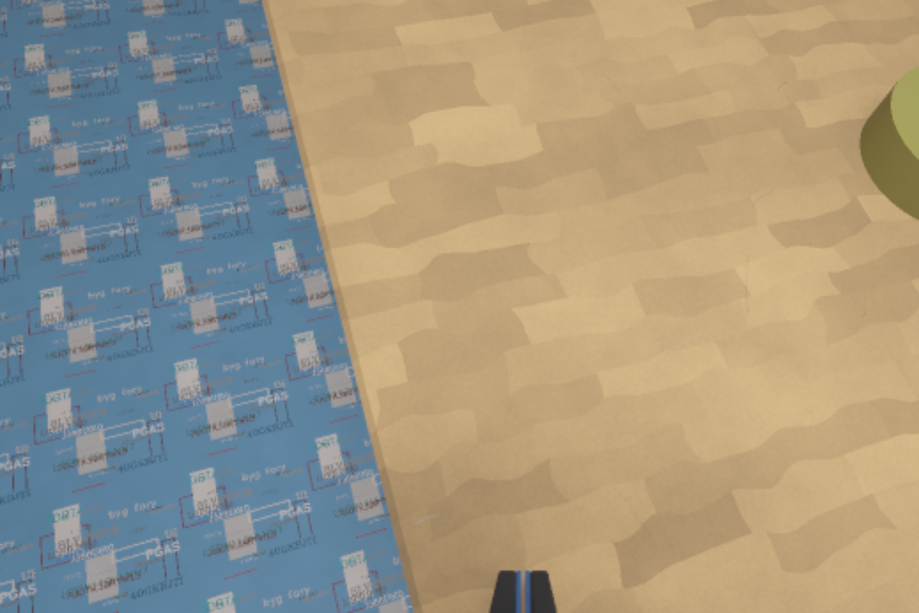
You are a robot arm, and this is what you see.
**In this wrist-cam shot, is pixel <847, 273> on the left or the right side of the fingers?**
right

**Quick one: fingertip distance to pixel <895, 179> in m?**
~0.180 metres

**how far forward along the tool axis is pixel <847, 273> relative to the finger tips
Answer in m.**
~0.075 metres

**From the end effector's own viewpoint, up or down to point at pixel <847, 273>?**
up

